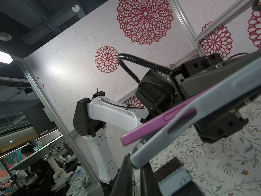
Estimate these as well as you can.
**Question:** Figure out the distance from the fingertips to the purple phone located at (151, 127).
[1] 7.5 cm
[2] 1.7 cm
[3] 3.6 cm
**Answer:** 3

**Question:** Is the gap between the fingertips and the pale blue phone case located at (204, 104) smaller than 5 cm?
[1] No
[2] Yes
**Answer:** 1

